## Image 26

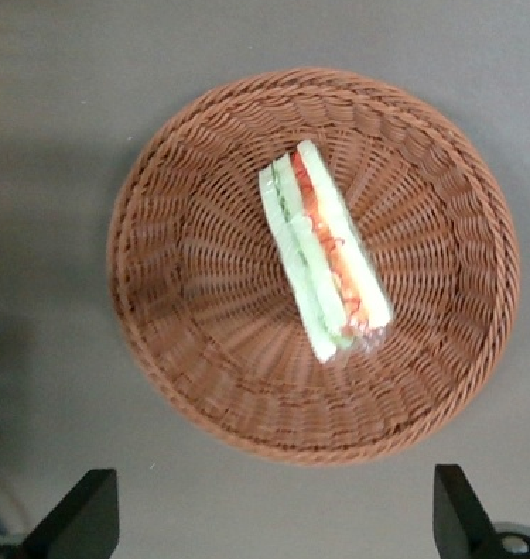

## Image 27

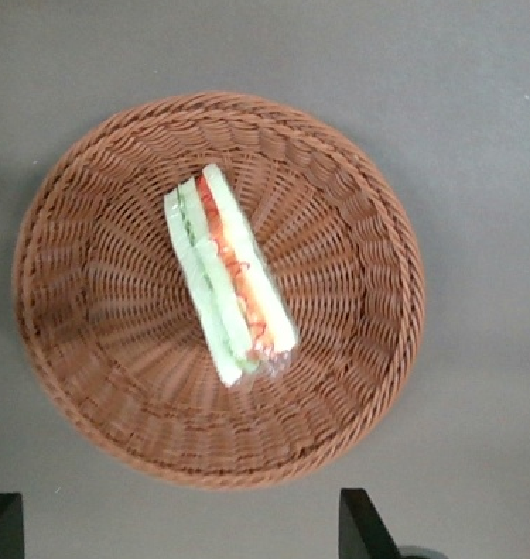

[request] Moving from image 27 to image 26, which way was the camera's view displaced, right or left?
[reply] left
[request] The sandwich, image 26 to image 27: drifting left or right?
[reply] left
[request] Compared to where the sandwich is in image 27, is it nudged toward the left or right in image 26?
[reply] right
